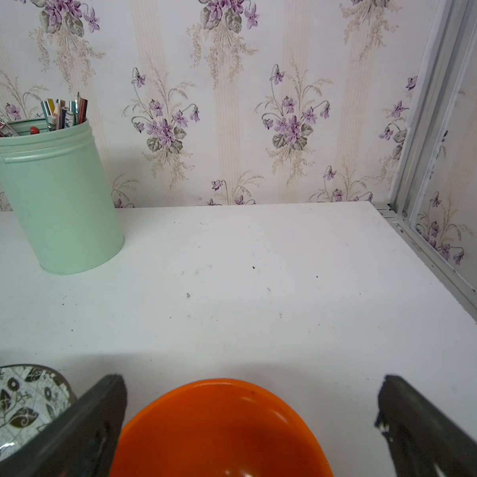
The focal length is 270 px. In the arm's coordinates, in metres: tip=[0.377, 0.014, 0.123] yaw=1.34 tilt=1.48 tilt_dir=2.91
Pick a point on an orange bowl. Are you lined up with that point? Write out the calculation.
Orange bowl: at (218, 429)
Going straight down, the gripper lands: below the picture
Gap right in the picture ≈ -0.019 m
Gap up in the picture ≈ 0.023 m
Picture right, in the arm's axes = (cos(yaw), sin(yaw)) = (cos(1.34), sin(1.34)) = (0.229, 0.973)
Picture up, in the arm's axes = (-sin(yaw), cos(yaw)) = (-0.973, 0.229)
Move = gap right · picture right + gap up · picture up = -0.019 · (0.229, 0.973) + 0.023 · (-0.973, 0.229) = (-0.027, -0.013) m
Target = tip + move = (0.377, 0.014) + (-0.027, -0.013) = (0.350, 0.001) m
Length of the move = √((-0.027)² + (-0.013)²) = 0.030 m
Lined up (within 0.02 m)? 0.030 ≥ 0.02, so no
